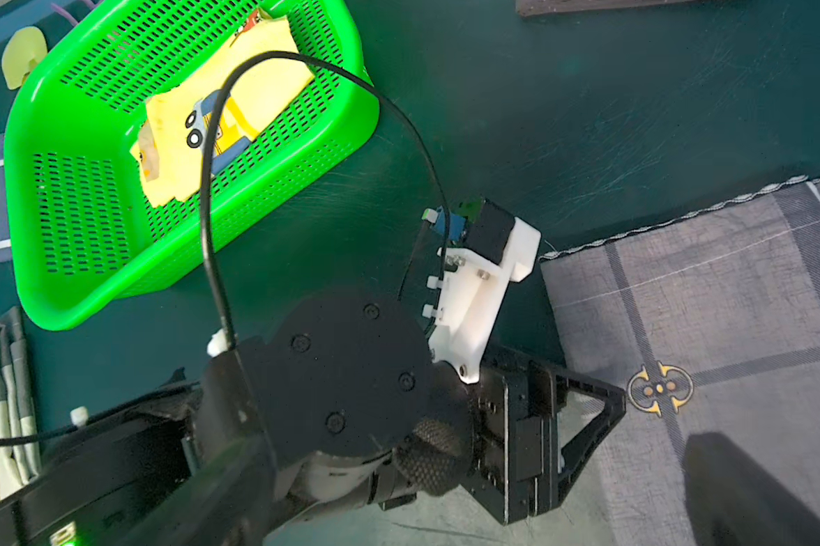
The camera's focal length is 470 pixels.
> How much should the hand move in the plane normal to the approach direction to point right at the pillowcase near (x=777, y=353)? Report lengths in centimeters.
right 19.7 cm, down 12.0 cm
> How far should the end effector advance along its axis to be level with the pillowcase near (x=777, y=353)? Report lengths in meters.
0.169 m
